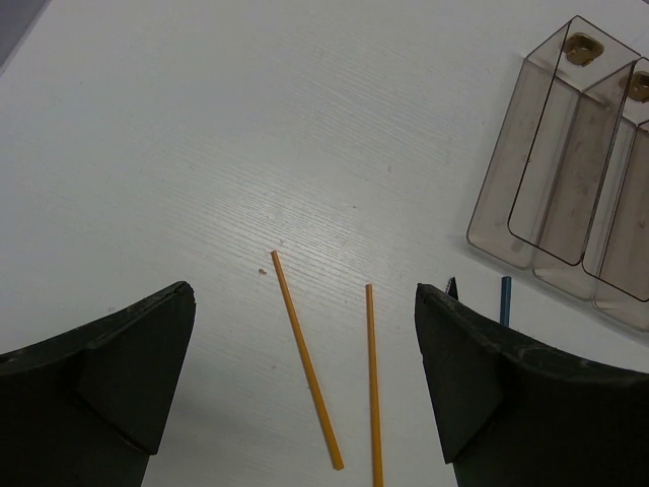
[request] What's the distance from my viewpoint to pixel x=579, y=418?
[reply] About 55 mm
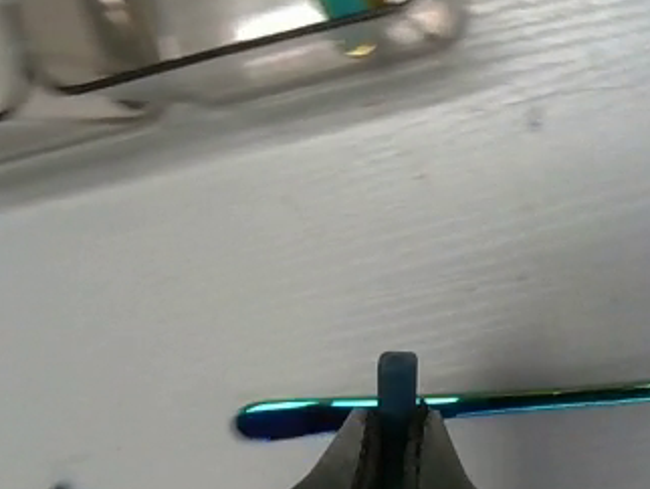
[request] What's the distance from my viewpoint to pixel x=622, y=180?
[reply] About 187 mm
